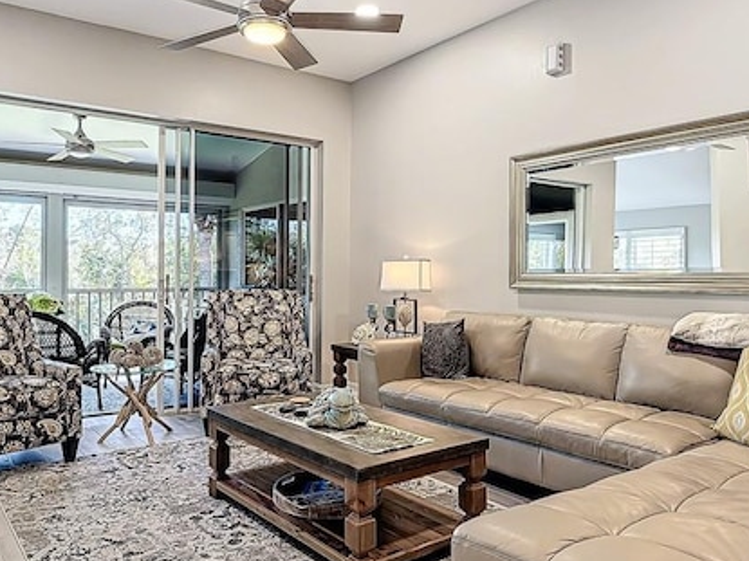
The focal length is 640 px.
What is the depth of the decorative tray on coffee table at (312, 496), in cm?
276.8
